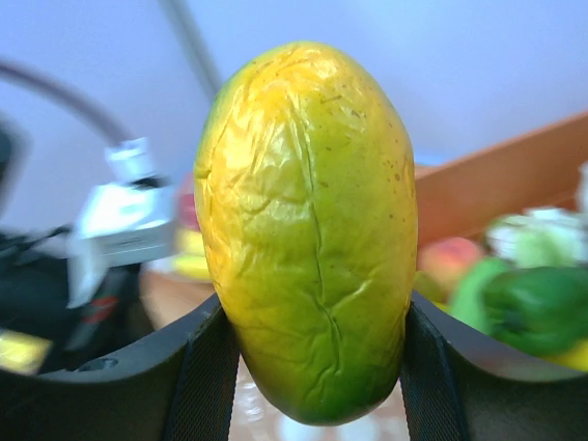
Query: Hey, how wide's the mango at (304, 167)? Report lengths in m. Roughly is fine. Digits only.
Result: 0.05
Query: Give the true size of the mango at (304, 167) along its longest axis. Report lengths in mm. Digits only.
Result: 98
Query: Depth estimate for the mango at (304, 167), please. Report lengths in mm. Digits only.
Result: 88
